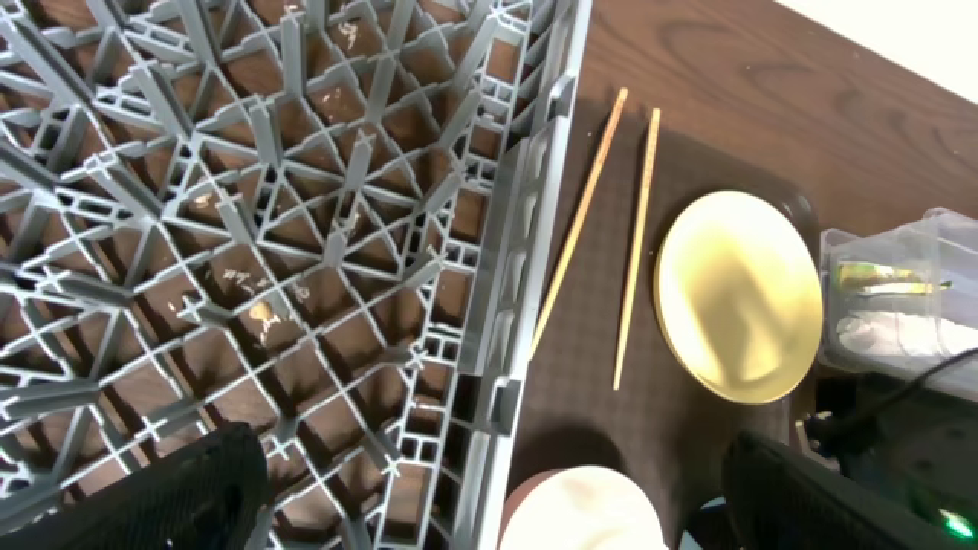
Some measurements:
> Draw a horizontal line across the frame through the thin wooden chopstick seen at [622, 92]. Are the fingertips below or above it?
below
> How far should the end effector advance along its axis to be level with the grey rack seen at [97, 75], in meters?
roughly 0.241 meters
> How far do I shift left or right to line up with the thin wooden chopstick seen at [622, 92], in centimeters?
right 11.4 centimeters
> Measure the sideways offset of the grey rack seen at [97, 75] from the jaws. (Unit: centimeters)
left 23.3 centimeters
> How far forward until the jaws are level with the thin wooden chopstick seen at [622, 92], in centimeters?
roughly 39.2 centimeters
